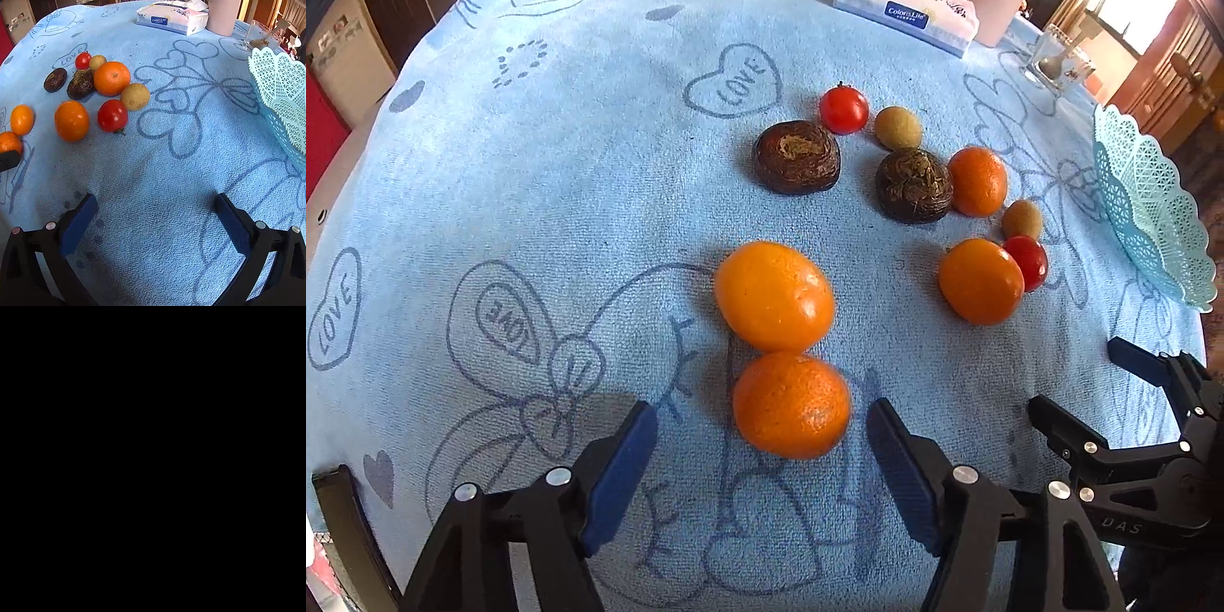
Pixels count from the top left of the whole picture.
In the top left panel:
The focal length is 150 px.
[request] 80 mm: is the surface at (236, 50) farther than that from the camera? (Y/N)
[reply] Y
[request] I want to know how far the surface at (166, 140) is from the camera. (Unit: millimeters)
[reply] 121 mm
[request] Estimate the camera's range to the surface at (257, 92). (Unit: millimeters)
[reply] 94 mm
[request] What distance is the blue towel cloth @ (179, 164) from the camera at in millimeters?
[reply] 114 mm
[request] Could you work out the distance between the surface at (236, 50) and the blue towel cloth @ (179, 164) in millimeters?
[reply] 238 mm
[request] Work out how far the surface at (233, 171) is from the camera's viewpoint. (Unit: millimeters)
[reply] 110 mm
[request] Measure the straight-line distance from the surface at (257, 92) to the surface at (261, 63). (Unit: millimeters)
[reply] 88 mm
